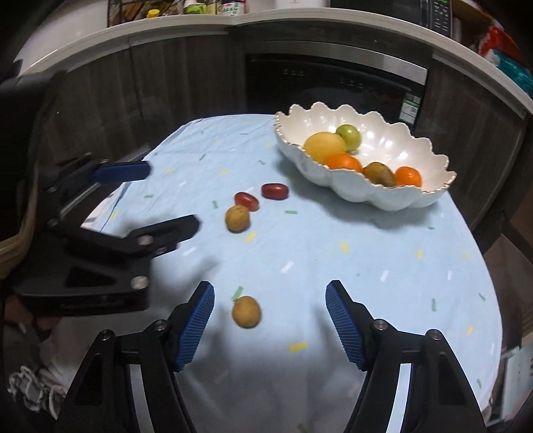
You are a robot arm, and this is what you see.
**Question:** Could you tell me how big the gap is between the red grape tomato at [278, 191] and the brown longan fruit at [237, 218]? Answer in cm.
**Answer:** 4.5 centimetres

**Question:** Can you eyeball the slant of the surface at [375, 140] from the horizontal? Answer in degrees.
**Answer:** 42°

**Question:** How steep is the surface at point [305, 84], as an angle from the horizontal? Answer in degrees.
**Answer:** 89°

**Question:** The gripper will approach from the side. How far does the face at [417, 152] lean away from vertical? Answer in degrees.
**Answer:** 35°

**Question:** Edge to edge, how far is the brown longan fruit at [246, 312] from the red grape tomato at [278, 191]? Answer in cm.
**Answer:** 13.1 centimetres

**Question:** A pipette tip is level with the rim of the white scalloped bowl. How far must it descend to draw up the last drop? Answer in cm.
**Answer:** 5.9 centimetres

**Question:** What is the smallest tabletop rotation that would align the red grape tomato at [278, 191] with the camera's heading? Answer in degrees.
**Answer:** 85°

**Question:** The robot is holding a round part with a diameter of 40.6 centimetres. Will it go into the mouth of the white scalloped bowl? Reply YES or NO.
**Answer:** NO

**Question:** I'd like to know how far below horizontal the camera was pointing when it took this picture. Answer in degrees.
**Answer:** 45°

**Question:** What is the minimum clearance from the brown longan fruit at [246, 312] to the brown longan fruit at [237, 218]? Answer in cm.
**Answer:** 7.5 centimetres

